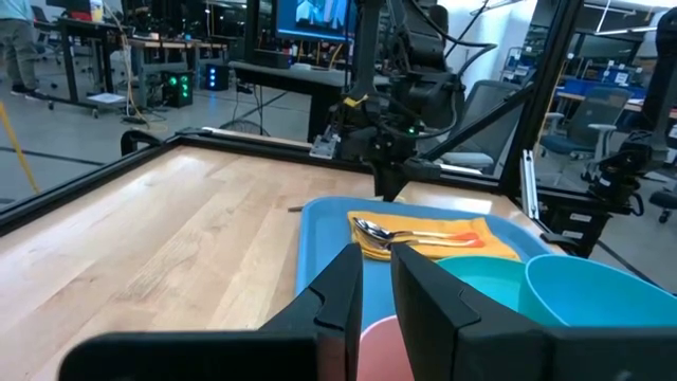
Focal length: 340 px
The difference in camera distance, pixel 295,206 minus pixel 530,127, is -6.3 in.
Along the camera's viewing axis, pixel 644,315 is 11.7 in out.
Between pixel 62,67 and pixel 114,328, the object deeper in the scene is pixel 62,67.
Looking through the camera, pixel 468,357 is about 2.2 in away.
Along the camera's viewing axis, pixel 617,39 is 158.0 in out.
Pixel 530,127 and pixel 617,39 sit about 185.1 in from each other.
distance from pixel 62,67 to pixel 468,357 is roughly 203.9 in
